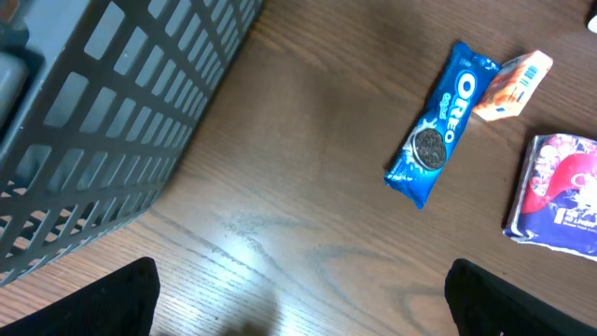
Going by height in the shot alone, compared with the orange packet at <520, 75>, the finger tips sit lower.
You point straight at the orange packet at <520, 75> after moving 0.237 m to the right and 0.020 m up.
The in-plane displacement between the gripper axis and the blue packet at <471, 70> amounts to 0.199 m to the right and 0.020 m up.
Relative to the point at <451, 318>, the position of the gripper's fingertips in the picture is higher.
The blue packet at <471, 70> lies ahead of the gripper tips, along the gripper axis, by 0.295 m.
